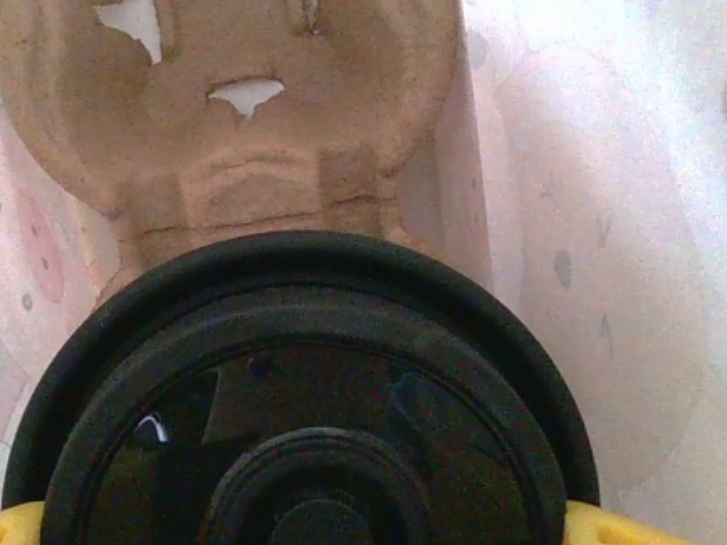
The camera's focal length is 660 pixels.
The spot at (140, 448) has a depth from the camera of 8 cm.
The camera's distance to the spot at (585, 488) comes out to 10 cm.
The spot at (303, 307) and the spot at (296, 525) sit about 3 cm from each other.
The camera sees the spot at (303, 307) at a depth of 8 cm.
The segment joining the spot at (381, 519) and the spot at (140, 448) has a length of 3 cm.
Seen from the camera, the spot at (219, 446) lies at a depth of 8 cm.
